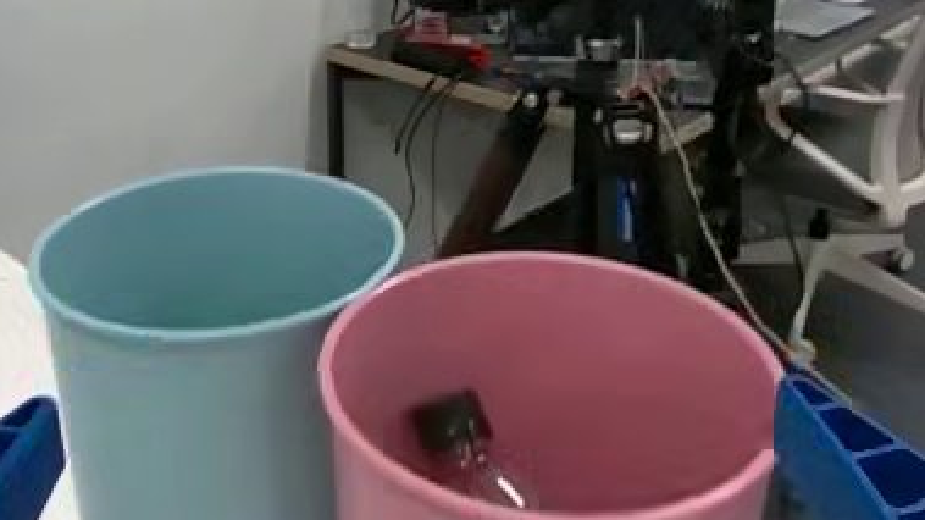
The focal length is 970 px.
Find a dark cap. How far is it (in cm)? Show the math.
Pixel: (452, 421)
Edge pixels: (415, 434), (485, 412)
Span in the image = sqrt((485 - 415)^2 + (434 - 412)^2) = 73 px
Real span: about 3.2 cm
Distance from the camera = focal length * real span / span in the image = 970 * 3.2 / 73 = 42.5 cm
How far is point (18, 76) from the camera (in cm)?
153.8
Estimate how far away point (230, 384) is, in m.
0.37
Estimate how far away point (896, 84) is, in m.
1.98
